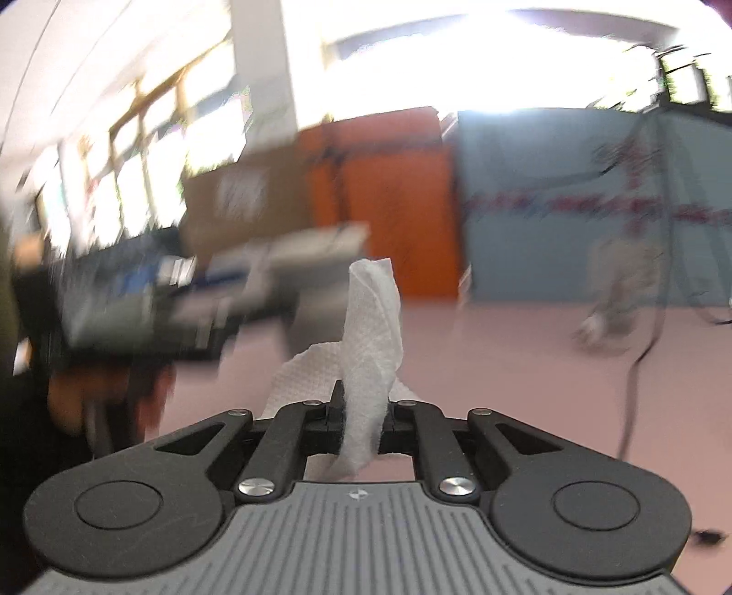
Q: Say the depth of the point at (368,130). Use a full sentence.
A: The distance between the lens and the point at (368,130) is 424 mm.
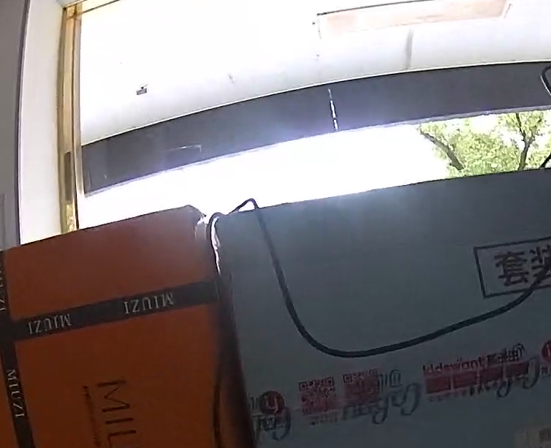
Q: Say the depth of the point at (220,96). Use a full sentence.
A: The distance between the lens and the point at (220,96) is 3901 mm.
